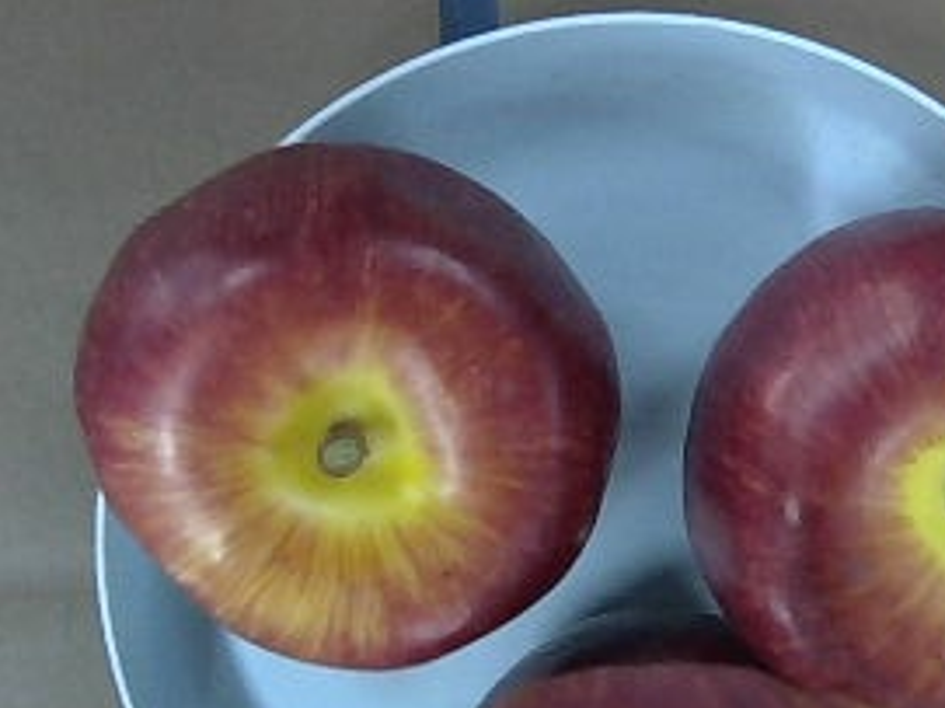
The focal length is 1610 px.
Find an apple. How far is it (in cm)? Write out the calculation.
Location: (346, 392)
Edges: (182, 199), (521, 606)
Apparent size = √((521 - 182)² + (606 - 199)²) = 530 px
True size ≈ 7.4 cm
Depth = focal length · true size / apparent size = 1610 · 7.4 / 530 = 22.5 cm
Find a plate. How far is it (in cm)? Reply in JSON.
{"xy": [681, 148], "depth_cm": 27.2}
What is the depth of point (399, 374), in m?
0.21
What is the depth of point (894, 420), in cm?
21.6
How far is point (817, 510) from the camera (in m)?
0.22
